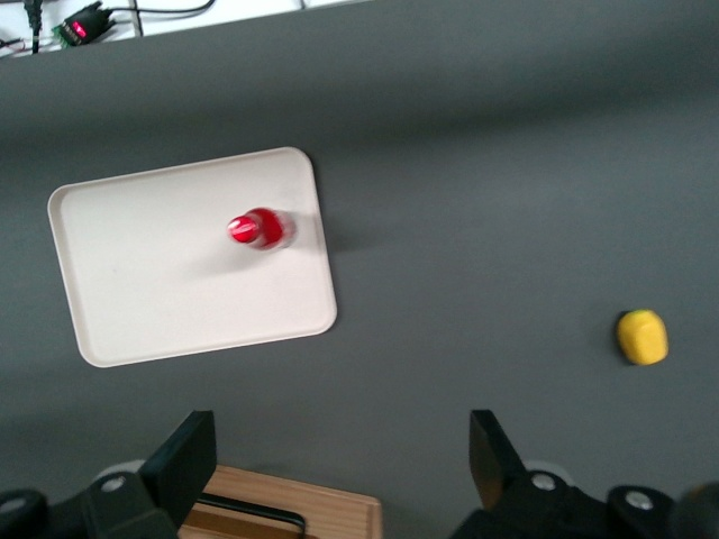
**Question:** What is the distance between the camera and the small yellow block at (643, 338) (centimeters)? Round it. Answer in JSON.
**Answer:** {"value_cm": 59}

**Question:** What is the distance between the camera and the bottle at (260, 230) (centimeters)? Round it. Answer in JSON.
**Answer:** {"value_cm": 46}

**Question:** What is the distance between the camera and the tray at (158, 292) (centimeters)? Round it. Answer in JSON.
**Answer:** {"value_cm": 62}

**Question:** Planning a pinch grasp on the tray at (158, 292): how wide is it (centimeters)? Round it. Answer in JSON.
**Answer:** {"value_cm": 27}

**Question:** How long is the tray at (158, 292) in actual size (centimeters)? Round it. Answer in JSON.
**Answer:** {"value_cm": 38}

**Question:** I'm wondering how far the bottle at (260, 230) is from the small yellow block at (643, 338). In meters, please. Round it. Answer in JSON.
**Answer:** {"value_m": 0.53}

